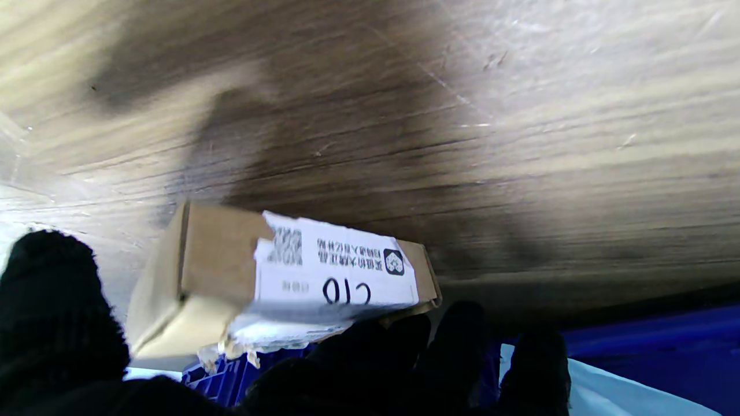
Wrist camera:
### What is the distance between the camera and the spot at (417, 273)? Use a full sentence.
The distance from the camera to the spot at (417, 273) is 4.8 inches.

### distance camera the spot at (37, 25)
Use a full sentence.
From the lens, the spot at (37, 25) is about 3.8 inches away.

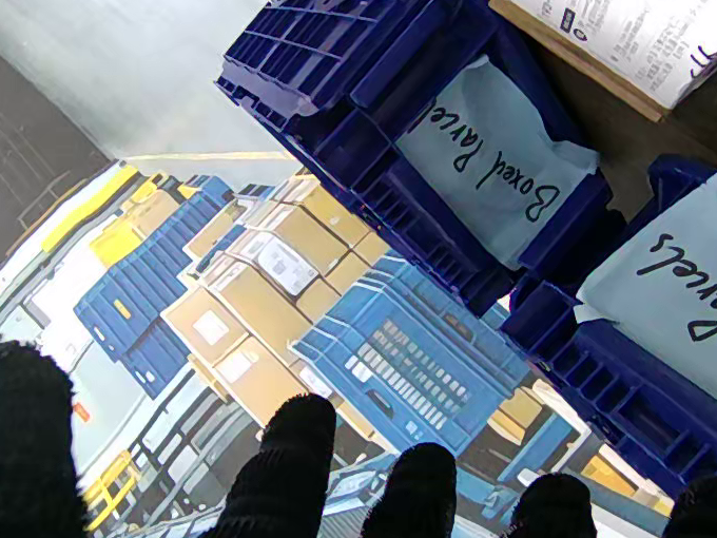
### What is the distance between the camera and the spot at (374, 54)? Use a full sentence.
The distance from the camera to the spot at (374, 54) is 12.8 inches.

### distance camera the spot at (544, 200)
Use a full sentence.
From the lens, the spot at (544, 200) is about 15.5 inches away.

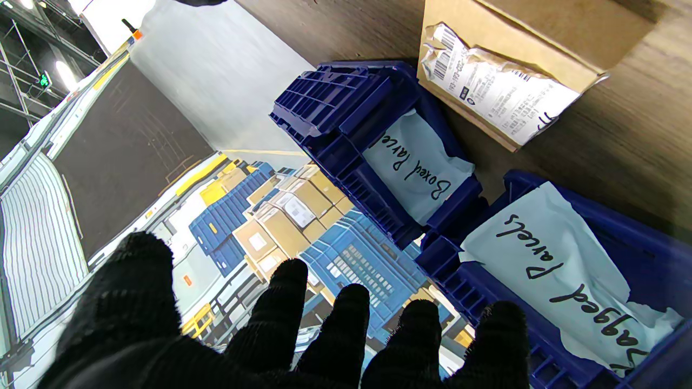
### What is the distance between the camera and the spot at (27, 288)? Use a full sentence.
The distance from the camera to the spot at (27, 288) is 28.2 inches.

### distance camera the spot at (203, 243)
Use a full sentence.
From the lens, the spot at (203, 243) is about 24.9 inches away.

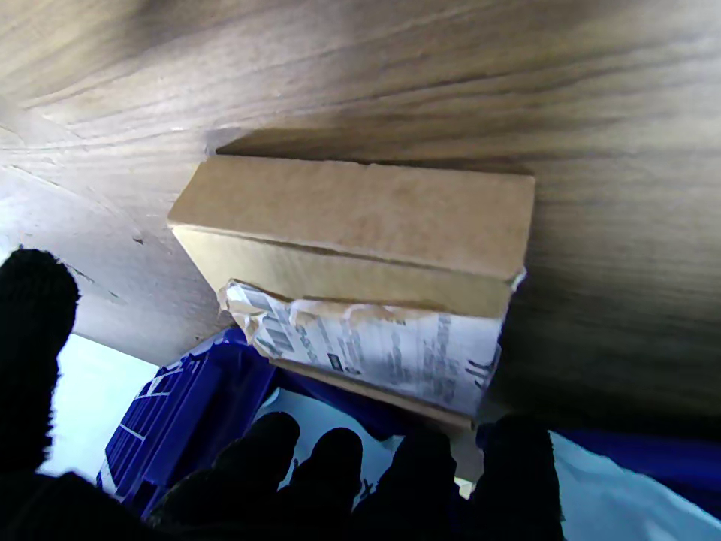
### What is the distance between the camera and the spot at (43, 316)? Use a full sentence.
The distance from the camera to the spot at (43, 316) is 2.5 inches.

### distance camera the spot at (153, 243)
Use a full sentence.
From the lens, the spot at (153, 243) is about 8.7 inches away.

